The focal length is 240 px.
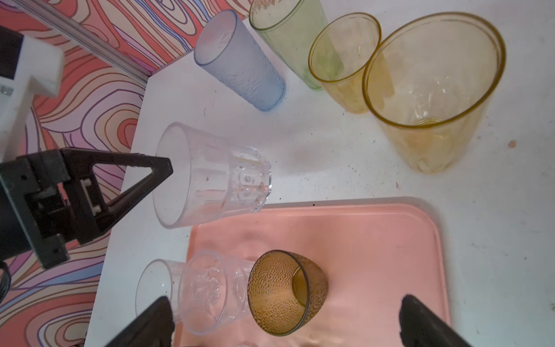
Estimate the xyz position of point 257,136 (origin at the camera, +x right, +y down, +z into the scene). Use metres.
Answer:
(-0.035, -0.061, 0.427)

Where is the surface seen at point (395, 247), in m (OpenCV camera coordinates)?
(0.130, 0.076, 0.260)

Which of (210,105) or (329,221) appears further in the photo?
(210,105)

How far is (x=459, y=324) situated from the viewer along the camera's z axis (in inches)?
8.56

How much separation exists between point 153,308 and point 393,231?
0.821 feet

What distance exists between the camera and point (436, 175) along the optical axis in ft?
0.849

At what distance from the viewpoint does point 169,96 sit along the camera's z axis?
0.656 m

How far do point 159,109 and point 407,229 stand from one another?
0.659 metres

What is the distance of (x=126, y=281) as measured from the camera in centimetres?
52.8

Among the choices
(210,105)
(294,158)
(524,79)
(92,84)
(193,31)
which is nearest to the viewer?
(524,79)

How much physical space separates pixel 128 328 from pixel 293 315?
0.755 ft

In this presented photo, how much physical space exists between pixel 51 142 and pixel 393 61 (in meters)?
0.771

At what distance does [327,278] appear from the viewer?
0.956 feet

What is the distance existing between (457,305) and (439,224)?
7.1cm

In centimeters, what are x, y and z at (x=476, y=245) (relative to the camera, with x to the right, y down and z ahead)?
(19.2, 6.5, 22.5)

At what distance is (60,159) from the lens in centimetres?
15.6

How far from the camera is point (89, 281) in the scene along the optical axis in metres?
0.632

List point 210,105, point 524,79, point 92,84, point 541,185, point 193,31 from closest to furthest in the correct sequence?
point 541,185
point 524,79
point 210,105
point 193,31
point 92,84

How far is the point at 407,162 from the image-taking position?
25.9 cm

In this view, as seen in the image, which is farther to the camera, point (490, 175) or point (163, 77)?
point (163, 77)

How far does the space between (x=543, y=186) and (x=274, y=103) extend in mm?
342

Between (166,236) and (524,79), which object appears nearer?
(524,79)

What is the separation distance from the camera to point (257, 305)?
25.4 cm
